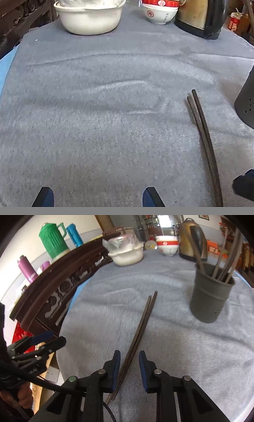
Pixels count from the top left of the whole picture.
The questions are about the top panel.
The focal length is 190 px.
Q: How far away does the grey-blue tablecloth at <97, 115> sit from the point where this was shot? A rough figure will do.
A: 25 centimetres
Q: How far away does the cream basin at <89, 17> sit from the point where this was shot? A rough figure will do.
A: 41 centimetres
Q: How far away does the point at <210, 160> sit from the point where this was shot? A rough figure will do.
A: 22 centimetres
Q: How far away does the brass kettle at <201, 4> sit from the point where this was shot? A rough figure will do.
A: 48 centimetres
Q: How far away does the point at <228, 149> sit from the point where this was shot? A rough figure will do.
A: 24 centimetres
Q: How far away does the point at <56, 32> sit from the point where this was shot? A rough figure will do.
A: 47 centimetres
